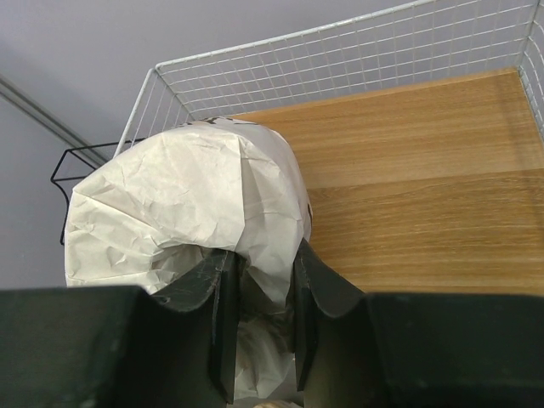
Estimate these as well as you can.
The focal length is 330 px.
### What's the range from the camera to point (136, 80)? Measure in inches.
~25.1 inches

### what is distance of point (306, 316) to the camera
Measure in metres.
~0.084 metres

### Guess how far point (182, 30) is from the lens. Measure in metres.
~0.519 metres

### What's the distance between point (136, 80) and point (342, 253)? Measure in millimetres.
~584 millimetres

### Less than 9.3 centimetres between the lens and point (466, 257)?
no

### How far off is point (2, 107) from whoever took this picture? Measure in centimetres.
~70.9 centimetres

